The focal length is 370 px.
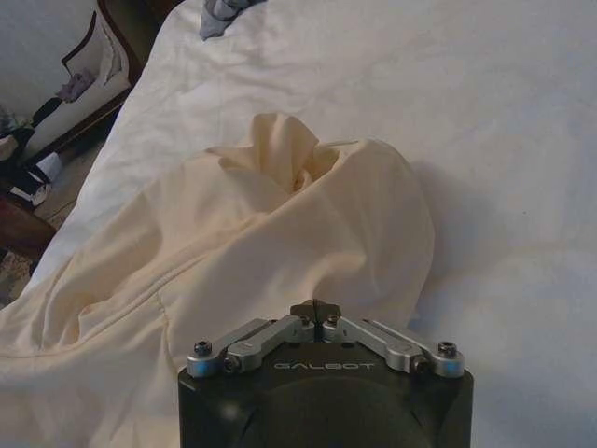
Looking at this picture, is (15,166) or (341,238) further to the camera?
(15,166)

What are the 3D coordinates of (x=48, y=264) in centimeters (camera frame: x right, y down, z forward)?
(-40.3, 6.2, 59.7)

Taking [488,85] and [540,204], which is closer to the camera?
[540,204]

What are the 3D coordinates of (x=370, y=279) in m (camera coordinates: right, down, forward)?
(0.049, 0.034, 0.233)

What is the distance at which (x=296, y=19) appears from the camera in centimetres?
68.6

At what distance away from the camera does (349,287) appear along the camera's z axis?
9.02 inches

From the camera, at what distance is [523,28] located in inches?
13.69

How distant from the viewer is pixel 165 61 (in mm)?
1084

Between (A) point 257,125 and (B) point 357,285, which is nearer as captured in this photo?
(B) point 357,285

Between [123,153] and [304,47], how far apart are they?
413 mm

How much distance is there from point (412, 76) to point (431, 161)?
0.136m

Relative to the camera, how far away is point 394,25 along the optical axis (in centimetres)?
48.7

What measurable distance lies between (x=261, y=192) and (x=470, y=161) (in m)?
0.172

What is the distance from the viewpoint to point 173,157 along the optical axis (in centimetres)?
61.7

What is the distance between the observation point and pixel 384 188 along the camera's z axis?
0.262m

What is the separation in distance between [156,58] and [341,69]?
35.68 inches

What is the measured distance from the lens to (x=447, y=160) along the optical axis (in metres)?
0.312

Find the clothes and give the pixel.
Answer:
(233, 243)
